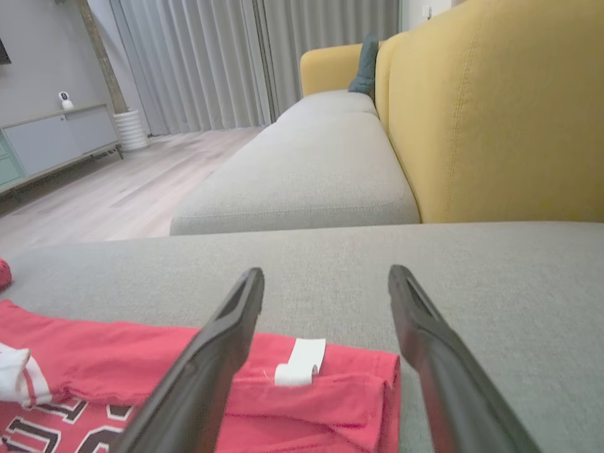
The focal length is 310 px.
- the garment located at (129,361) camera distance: 0.26 meters.
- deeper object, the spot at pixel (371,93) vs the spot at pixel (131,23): The spot at pixel (131,23).
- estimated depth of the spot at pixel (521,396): 0.19 meters.
